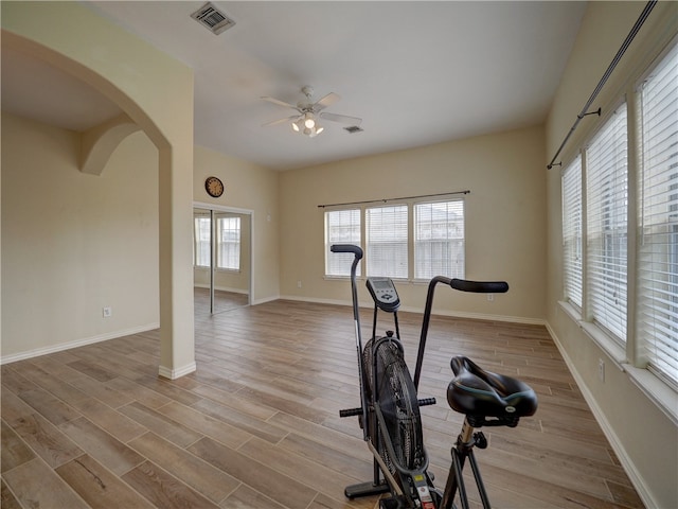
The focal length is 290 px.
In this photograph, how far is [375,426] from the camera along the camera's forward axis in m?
1.35

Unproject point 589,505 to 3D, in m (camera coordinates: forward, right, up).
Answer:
(1.32, 1.15, -1.15)

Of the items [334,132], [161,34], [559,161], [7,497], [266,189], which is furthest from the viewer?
[266,189]

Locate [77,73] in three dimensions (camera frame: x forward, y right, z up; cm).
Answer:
(213, -194, 134)

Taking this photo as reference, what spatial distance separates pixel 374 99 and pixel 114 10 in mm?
2452

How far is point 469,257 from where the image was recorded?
4781 millimetres

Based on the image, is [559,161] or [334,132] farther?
[334,132]

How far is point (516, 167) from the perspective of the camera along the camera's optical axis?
4426mm

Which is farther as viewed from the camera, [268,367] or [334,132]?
[334,132]

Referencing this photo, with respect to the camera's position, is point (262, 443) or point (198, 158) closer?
point (262, 443)

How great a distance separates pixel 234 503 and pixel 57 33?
301 centimetres

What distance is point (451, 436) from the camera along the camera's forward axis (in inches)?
71.5

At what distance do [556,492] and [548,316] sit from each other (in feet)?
11.0

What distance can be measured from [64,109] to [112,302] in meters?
2.38

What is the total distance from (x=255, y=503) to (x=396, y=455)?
73 centimetres

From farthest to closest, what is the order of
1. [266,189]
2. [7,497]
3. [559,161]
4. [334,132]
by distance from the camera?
[266,189], [334,132], [559,161], [7,497]

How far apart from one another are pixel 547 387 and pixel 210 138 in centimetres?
534

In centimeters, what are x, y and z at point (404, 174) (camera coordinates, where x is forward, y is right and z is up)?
(532, 120, 148)

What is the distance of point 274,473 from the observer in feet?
4.98

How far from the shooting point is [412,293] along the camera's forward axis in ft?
17.4

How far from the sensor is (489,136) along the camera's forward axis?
460 cm

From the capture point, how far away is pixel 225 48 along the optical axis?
2516 millimetres

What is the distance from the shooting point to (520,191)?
173 inches
